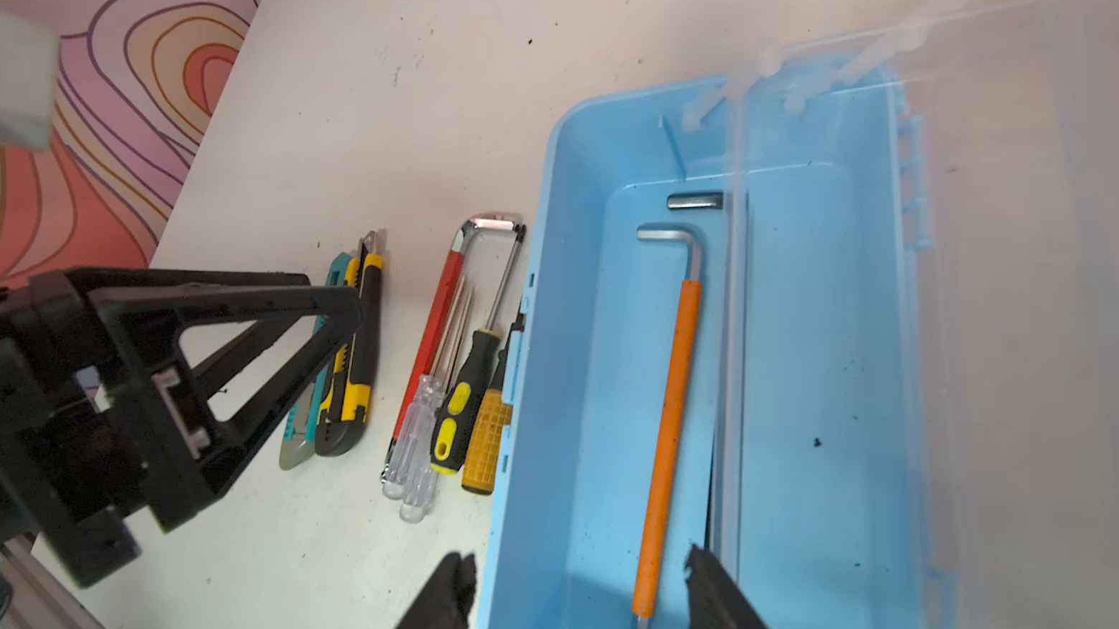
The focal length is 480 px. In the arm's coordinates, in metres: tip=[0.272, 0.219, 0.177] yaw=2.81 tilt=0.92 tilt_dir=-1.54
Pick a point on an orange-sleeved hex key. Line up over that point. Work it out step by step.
Orange-sleeved hex key: at (667, 441)
Going straight down, the gripper lands at: (705, 531)
Offset right in the picture: about -0.014 m
Offset up in the picture: about 0.040 m
Picture right, in the arm's axes = (cos(yaw), sin(yaw)) = (cos(2.81), sin(2.81)) = (-0.946, 0.326)
Picture up, in the arm's axes = (-sin(yaw), cos(yaw)) = (-0.326, -0.946)
Move = offset right * picture right + offset up * picture up = -0.014 * (-0.946, 0.326) + 0.040 * (-0.326, -0.946) = (0.000, -0.042) m
Goal = tip + move = (0.272, 0.219) + (0.000, -0.042) = (0.272, 0.177) m
Distance to move = sqrt(0.000^2 + (-0.042)^2) = 0.042 m
Lined up before moving (within 0.02 m)? 0.042 >= 0.02, so no
